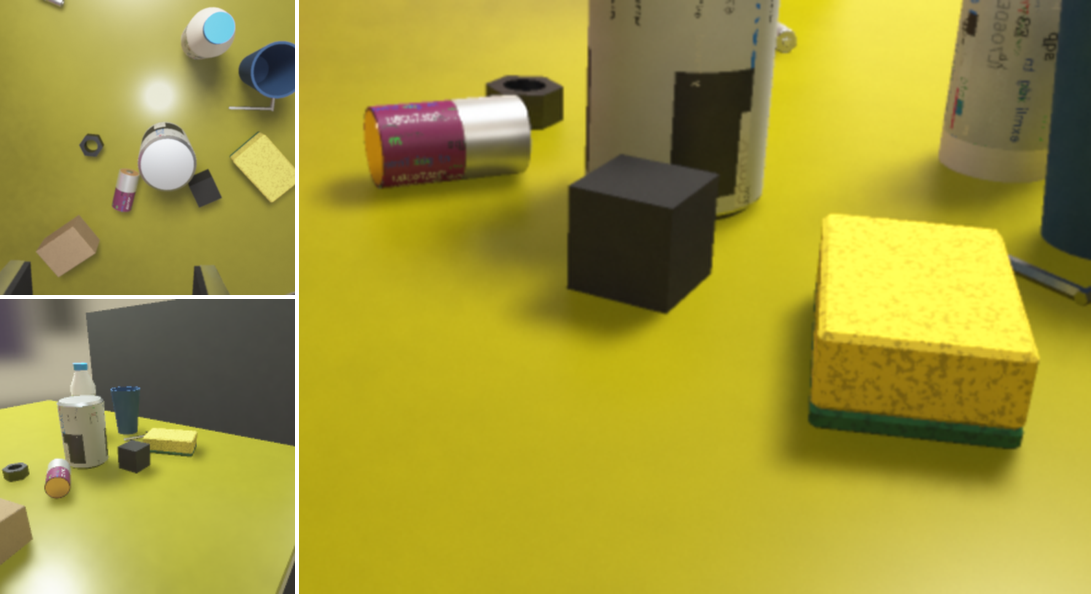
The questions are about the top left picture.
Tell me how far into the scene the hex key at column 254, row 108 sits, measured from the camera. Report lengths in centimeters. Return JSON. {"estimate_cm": 48.5}
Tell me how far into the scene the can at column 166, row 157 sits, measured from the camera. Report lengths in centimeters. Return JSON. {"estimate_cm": 39.9}
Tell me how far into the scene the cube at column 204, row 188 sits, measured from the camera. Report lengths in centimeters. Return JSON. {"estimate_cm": 48.3}
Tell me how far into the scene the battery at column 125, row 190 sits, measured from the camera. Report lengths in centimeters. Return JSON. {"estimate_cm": 49.3}
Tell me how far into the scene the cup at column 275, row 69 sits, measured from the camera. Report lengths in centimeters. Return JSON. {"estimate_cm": 45.3}
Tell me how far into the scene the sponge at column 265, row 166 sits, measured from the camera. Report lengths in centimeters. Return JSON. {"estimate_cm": 48.1}
